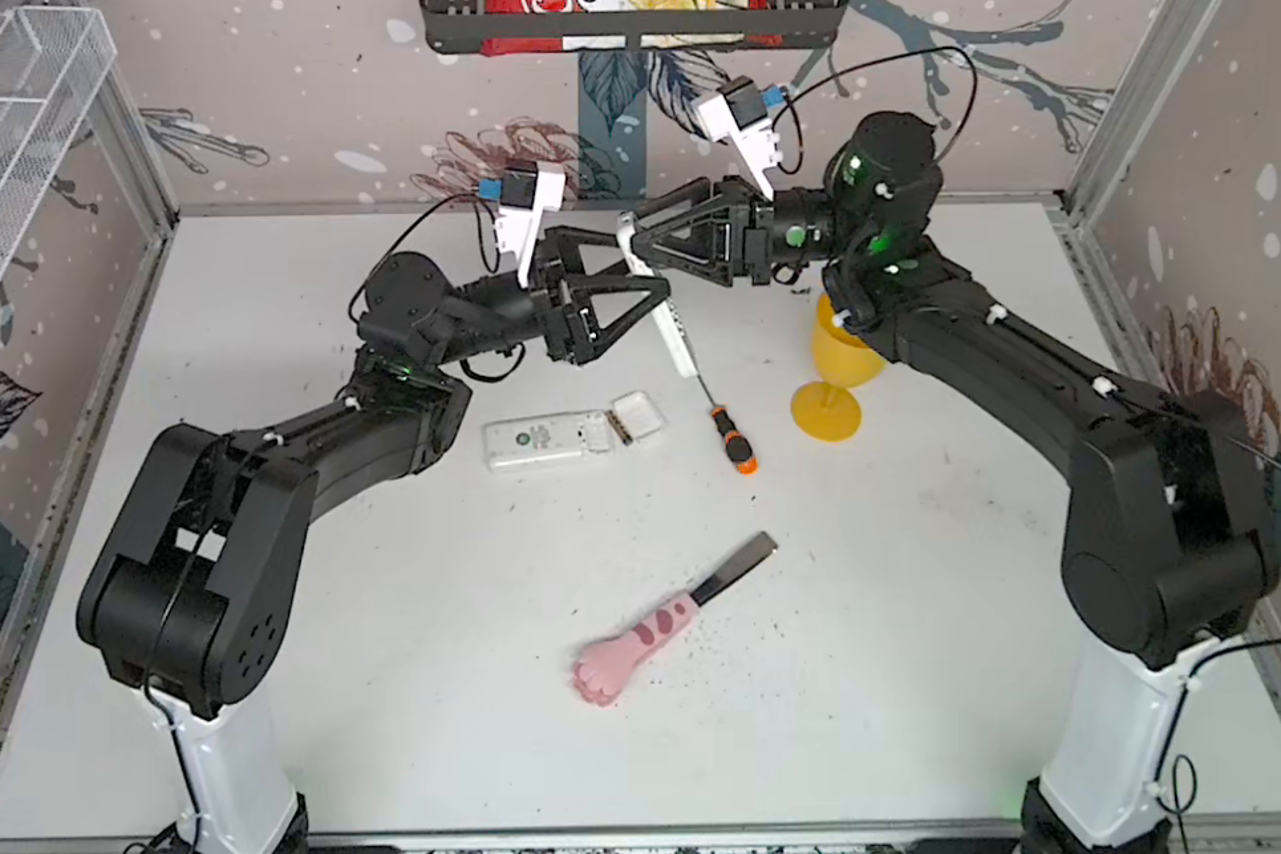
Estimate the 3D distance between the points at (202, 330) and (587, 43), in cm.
56.0
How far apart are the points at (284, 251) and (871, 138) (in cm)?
78.1
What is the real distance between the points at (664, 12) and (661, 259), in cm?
30.3
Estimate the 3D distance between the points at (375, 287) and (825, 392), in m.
0.542
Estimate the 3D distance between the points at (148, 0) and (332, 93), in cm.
21.9
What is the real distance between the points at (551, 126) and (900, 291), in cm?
61.2
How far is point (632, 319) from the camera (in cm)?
72.3
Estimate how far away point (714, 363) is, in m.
1.079
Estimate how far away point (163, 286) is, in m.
1.164
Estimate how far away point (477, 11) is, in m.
0.943
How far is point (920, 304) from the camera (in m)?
0.674
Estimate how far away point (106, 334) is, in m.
1.178
